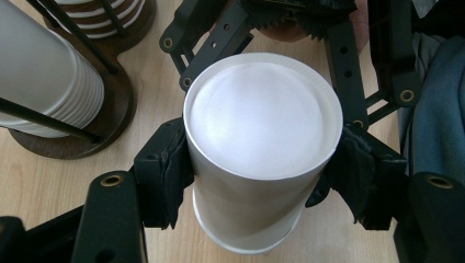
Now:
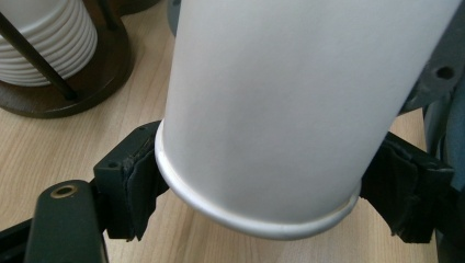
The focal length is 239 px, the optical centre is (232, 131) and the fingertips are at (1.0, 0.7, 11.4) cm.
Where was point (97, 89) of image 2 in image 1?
[112, 129]
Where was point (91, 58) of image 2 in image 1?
[102, 105]
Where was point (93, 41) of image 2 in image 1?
[101, 91]
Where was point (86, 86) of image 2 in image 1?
[104, 128]
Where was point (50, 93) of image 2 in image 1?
[79, 140]
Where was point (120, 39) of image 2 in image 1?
[122, 81]
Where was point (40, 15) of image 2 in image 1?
[58, 95]
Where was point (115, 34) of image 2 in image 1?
[117, 77]
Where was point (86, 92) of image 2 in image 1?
[105, 133]
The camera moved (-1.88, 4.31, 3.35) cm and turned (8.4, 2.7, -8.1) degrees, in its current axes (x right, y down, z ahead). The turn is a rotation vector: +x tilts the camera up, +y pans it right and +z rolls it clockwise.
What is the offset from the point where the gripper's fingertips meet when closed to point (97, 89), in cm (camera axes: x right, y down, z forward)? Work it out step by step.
Same point in image 1: (112, 129)
Lens distortion: small
Corrected for the turn = (112, 129) rotated by (-8.4, -2.7, 8.1) degrees = (96, 146)
Parallax in y = 146 - 89 = 57 px
Pixels from centre = 146 - 131 = 15 px
Depth = (focal length * move down - pixels from centre * move ahead) / parallax = (239 * 4.31 - 15 * 3.35) / 57 = (1030.09 - 50.25) / 57 = 979.84 / 57 = 17.2 cm
Right of the camera = (x - centre x) * depth / focal length = (97 - 232) * 17.2 / 239 = -9.7 cm
Down from the camera = (y - centre y) * depth / focal length = (89 - 131) * 17.2 / 239 = -3.0 cm
From the fingertips = (right, down, depth) - fingertips = (-9.7, -3.0, 17.2) - (1.0, 0.7, 11.4) = (-10.7, -3.7, 5.8) cm
Would the fingertips close on that exact spot? no
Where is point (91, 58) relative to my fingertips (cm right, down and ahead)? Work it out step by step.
Same point in image 1: (102, 105)
Lens distortion: small
Corrected for the turn = (102, 105) rotated by (-8.4, -2.7, 8.1) degrees = (91, 121)
Parallax in y = 121 - 58 = 63 px
Pixels from centre = 121 - 131 = -10 px
Depth = (focal length * move down - pixels from centre * move ahead) / parallax = (239 * 4.31 - (-10) * 3.35) / 63 = (1030.09 - (-33.5)) / 63 = 1063.59 / 63 = 16.9 cm
Right of the camera = (x - centre x) * depth / focal length = (91 - 232) * 16.9 / 239 = -10.0 cm
Down from the camera = (y - centre y) * depth / focal length = (58 - 131) * 16.9 / 239 = -5.2 cm
From the fingertips = (right, down, depth) - fingertips = (-10.0, -5.2, 16.9) - (1.0, 0.7, 11.4) = (-11.0, -5.9, 5.5) cm
Would the fingertips close on that exact spot? no
